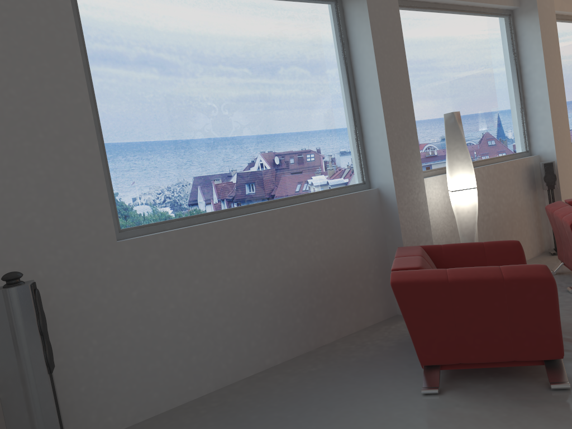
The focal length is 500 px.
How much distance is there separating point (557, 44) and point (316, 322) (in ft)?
15.4

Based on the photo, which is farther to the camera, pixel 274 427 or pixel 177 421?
pixel 177 421

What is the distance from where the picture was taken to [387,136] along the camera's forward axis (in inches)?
172

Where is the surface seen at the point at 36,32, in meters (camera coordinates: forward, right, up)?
(3.00, -1.52, 1.10)

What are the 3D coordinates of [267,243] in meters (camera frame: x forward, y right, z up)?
(3.87, -0.15, -0.23)

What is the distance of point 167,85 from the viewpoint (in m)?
3.59

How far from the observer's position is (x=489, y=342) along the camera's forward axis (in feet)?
9.73

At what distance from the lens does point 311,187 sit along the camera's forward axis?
4.29 m

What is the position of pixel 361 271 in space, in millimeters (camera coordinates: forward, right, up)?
(4409, 669, -505)

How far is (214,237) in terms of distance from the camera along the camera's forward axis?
3.62 meters

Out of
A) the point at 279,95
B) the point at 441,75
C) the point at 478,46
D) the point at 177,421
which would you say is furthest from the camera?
the point at 478,46

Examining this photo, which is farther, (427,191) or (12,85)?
(427,191)

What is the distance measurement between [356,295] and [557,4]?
500 centimetres

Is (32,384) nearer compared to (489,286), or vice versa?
(32,384)

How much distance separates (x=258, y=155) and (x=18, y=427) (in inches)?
96.0

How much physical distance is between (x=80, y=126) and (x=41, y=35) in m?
0.58

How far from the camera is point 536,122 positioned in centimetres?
607

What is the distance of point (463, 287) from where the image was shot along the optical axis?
2925 millimetres

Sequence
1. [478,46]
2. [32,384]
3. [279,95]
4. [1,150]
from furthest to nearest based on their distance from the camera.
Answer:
[478,46]
[279,95]
[1,150]
[32,384]

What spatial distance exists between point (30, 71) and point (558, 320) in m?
3.44

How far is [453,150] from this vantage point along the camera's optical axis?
460 centimetres

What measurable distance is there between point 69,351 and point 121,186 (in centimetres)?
111

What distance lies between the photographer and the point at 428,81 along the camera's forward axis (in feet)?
17.1
